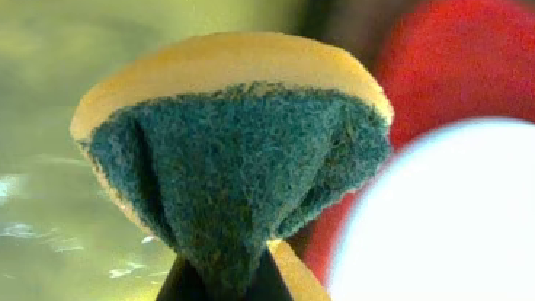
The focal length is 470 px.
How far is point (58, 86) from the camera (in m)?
0.220
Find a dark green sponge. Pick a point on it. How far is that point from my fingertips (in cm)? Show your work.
Where the fingertips would meet: pixel (226, 256), depth ≈ 9.5 cm
Dark green sponge: pixel (230, 162), depth ≈ 7.2 cm
Ahead = object depth − fingertip depth = 7.2 − 9.5 = -2.3 cm
Right of the fingertips ≈ 0.1 cm
Down from the fingertips ≈ -2.3 cm
Distance = √(ahead² + right² + down²) = √((-2.3)² + 0.1² + (-2.3)²) = 3.3 cm
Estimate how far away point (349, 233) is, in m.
0.252
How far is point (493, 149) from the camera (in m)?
0.266
